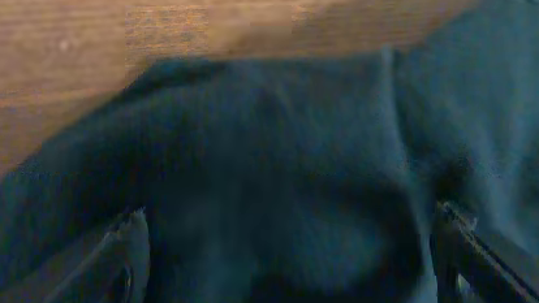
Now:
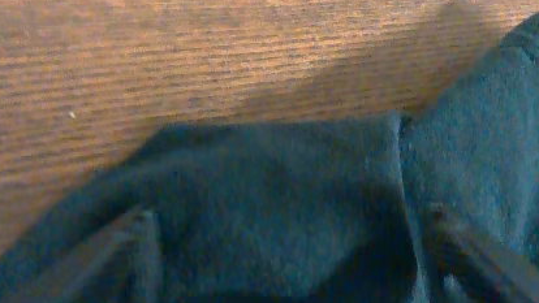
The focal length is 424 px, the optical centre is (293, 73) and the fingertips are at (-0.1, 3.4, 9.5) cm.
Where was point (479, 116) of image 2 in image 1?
[473, 51]
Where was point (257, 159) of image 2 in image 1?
[250, 97]
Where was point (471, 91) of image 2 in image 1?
[465, 28]
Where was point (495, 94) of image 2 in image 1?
[489, 32]
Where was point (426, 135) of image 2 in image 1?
[418, 66]
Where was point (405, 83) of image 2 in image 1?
[397, 31]
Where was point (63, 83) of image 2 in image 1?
[54, 15]
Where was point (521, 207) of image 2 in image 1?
[514, 143]
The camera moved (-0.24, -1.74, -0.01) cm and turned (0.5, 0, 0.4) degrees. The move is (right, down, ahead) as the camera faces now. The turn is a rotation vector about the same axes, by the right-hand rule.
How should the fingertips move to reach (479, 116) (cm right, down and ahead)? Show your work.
Match in image 1: (473, 51)
Lens distortion: small
Without the rotation = (473, 51) rotated by (-0.5, 0, -0.4) degrees = (473, 53)
Parallax in y = 53 − 116 = -63 px
Pixels from centre = 53 − 73 = -20 px
Depth = (focal length × move down − pixels from centre × move ahead) ÷ parallax = (424 × (-1.74) − (-20) × (-0.01)) ÷ (-63) = (-737.76 − 0.2) ÷ (-63) = -737.96 ÷ (-63) = 11.7 cm
Right of the camera = (x − centre x) × depth ÷ focal length = (479 − 293) × 11.7 ÷ 424 = 5.1 cm
Down from the camera = (y − centre y) × depth ÷ focal length = (116 − 73) × 11.7 ÷ 424 = 1.2 cm
Offset = (right, down, depth) − fingertips = (5.1, 1.2, 11.7) − (-0.1, 3.4, 9.5) = (5.2, -2.2, 2.2) cm
Between the fingers? no
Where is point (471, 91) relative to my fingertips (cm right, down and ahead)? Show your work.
Match in image 1: (465, 28)
Lens distortion: small
Without the rotation = (465, 28) rotated by (-0.5, 0, -0.4) degrees = (465, 31)
Parallax in y = 31 − 91 = -60 px
Pixels from centre = 31 − 73 = -42 px
Depth = (focal length × move down − pixels from centre × move ahead) ÷ parallax = (424 × (-1.74) − (-42) × (-0.01)) ÷ (-60) = (-737.76 − 0.42) ÷ (-60) = -738.18 ÷ (-60) = 12.3 cm
Right of the camera = (x − centre x) × depth ÷ focal length = (471 − 293) × 12.3 ÷ 424 = 5.2 cm
Down from the camera = (y − centre y) × depth ÷ focal length = (91 − 73) × 12.3 ÷ 424 = 0.5 cm
Offset = (right, down, depth) − fingertips = (5.2, 0.5, 12.3) − (-0.1, 3.4, 9.5) = (5.3, -2.9, 2.8) cm
Between the fingers? no
